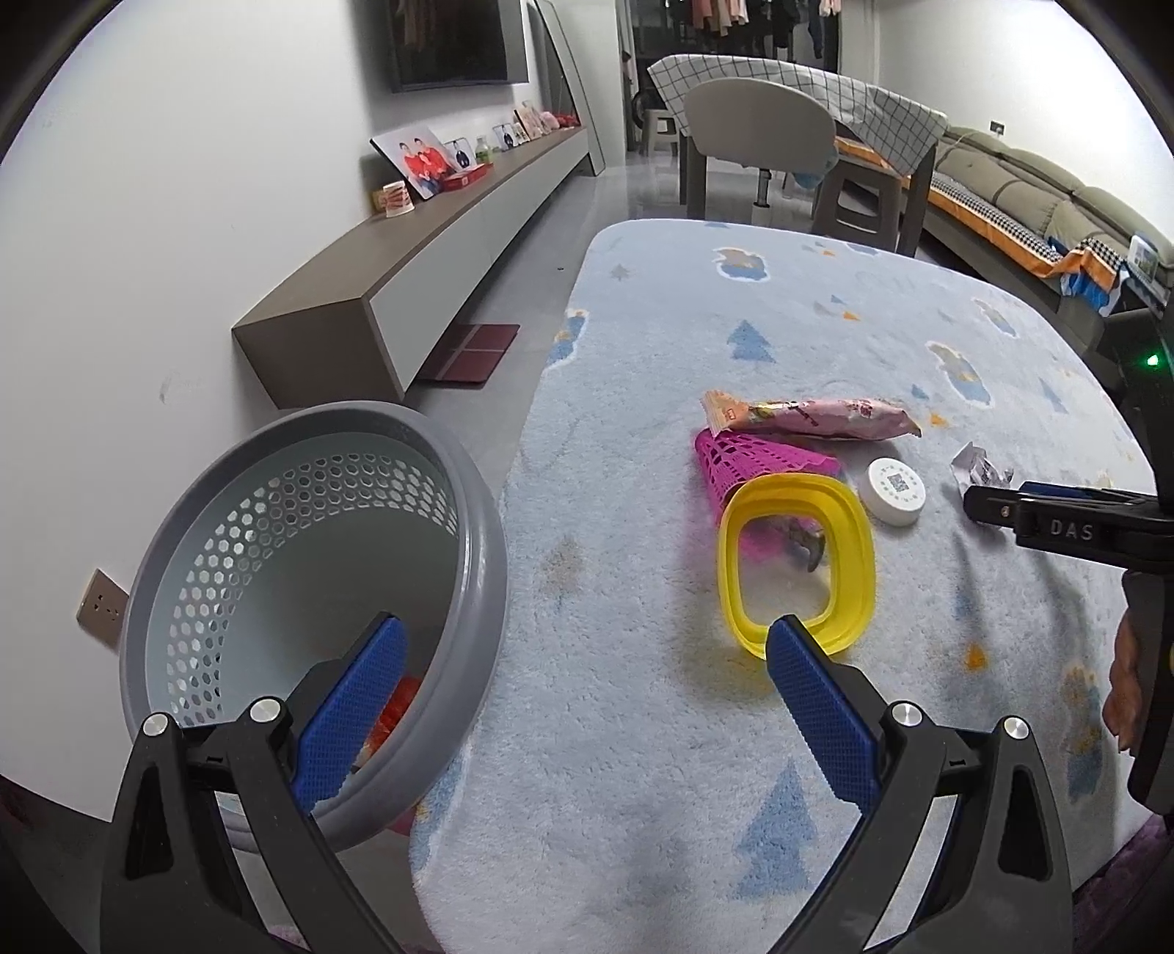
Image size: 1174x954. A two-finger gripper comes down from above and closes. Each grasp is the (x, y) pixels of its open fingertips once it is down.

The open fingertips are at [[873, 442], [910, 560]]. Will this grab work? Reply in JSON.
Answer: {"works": false, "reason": "blocked"}

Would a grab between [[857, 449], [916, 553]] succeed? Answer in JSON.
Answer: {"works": false, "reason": "blocked"}

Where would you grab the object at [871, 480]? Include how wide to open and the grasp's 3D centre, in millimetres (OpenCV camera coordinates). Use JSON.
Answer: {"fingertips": [[843, 492], [935, 498]], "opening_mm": 64, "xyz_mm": [164, 2, 203]}

